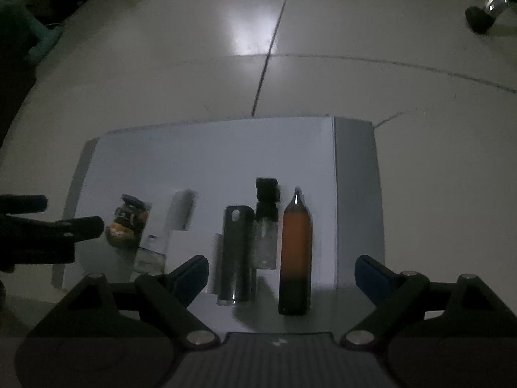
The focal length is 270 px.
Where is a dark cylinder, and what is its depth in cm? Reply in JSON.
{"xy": [235, 252], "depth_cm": 25.0}
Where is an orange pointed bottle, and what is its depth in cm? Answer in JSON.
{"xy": [296, 252], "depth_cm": 24.7}
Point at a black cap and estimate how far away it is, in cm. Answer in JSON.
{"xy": [267, 218], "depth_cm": 27.1}
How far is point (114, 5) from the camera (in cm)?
60.7
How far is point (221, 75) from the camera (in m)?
0.378
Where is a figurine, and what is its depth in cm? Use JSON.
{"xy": [126, 222], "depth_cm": 27.3}
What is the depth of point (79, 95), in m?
0.431
